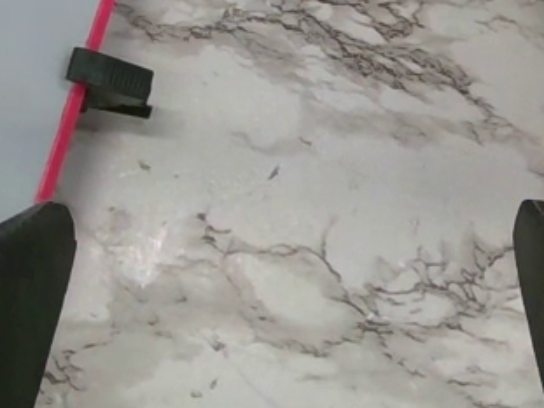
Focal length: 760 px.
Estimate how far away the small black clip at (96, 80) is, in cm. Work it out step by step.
Actual span ≈ 3.1 cm
Edges: (65, 77), (150, 87)
Span in pixels = √((150 - 65)² + (87 - 77)²) = 86 px
Depth = focal length · actual span / span in pixels = 760 · 3.1 / 86 = 27.4 cm
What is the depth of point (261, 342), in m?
0.308
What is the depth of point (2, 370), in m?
0.115
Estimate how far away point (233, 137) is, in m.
0.331
